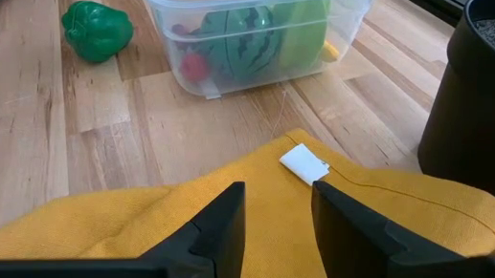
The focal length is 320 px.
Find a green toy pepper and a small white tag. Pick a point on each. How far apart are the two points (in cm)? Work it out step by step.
Green toy pepper: pixel (99, 30), depth ≈ 24.7 cm
Small white tag: pixel (309, 168), depth ≈ 18.7 cm
Gap across the image ≈ 18.7 cm
Depth gap = 24.7 - 18.7 = 6.0 cm
Total distance = √(gap across the image² + depth gap²) = √(18.7² + 6.0²) = 19.6 cm
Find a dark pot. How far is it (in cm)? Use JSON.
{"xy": [486, 146], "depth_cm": 15.5}
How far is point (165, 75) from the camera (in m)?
0.265
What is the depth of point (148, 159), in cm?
20.5
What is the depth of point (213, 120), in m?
0.233
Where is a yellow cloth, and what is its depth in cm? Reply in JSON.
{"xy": [107, 224], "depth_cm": 15.6}
